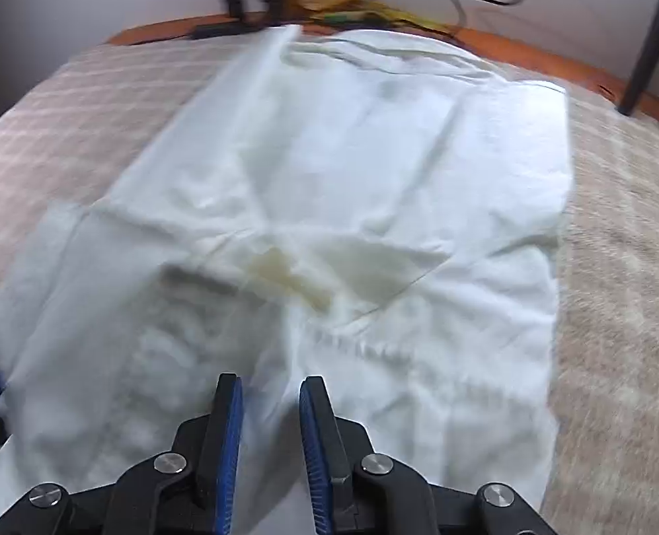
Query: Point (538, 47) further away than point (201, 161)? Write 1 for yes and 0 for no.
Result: 1
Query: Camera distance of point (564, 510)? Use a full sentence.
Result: The depth of point (564, 510) is 0.112 m.
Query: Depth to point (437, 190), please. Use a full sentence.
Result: Judging by eye, point (437, 190) is 0.195 m from the camera.
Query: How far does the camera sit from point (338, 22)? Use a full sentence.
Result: From where the picture was taken, point (338, 22) is about 0.353 m away.
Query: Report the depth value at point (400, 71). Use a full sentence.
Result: Point (400, 71) lies at roughly 0.263 m from the camera.
